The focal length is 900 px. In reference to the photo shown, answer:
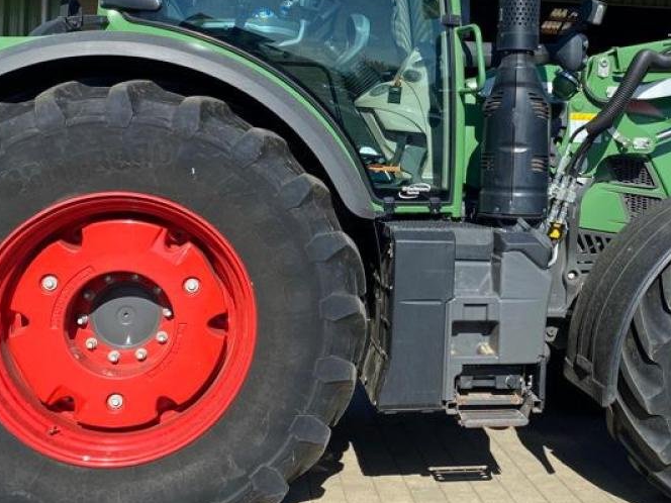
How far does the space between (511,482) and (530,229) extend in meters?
1.15

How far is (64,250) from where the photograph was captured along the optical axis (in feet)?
10.2

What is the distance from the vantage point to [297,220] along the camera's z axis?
9.78ft

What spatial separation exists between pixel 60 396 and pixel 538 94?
1984mm

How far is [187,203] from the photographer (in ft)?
9.82

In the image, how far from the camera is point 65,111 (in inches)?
116

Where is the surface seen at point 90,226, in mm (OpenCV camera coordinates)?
(-797, -88, 3096)

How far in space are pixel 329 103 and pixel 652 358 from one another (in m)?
1.52

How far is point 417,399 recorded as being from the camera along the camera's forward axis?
3.16 meters

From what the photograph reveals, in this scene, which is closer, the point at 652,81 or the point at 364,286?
the point at 364,286

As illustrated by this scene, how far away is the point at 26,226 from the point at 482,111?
1.76 m

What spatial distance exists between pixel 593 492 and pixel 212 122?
214cm

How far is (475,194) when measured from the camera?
366cm

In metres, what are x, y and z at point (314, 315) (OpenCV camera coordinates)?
(-0.06, 0.21, 3.01)

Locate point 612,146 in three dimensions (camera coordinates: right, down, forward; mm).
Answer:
(1202, -450, 3794)

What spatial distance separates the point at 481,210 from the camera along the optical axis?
3467 millimetres

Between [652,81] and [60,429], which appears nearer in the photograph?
[60,429]

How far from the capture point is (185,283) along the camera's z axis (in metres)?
3.12

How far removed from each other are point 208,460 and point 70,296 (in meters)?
0.70

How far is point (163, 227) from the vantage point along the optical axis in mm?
3107
